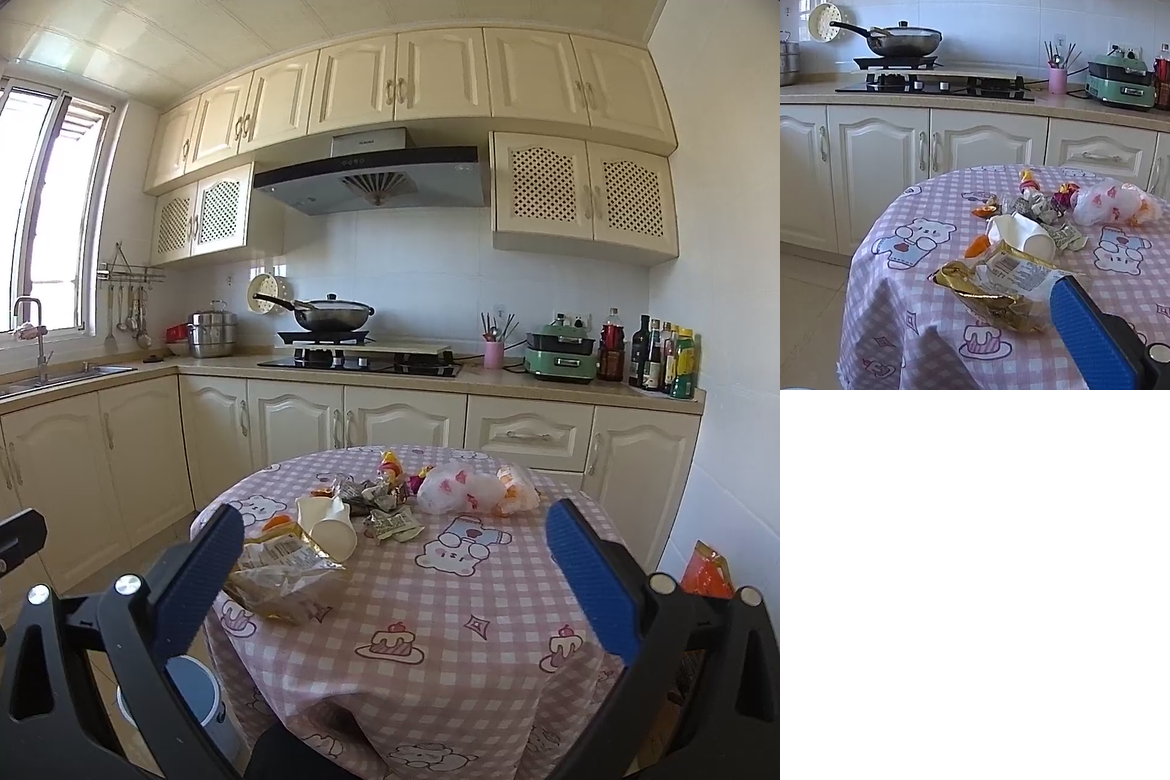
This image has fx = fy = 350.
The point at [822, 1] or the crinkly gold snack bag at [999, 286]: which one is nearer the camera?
The crinkly gold snack bag at [999, 286].
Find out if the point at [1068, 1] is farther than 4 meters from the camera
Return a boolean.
False
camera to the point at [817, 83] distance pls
Roughly 1.59 meters.
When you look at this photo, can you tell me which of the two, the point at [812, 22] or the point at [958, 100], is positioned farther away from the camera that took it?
The point at [812, 22].
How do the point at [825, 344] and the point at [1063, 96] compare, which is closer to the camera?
The point at [825, 344].
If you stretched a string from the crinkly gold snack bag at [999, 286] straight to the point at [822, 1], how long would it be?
Roughly 1.83 meters.
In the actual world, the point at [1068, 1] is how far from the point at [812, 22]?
Roughly 1.31 meters.
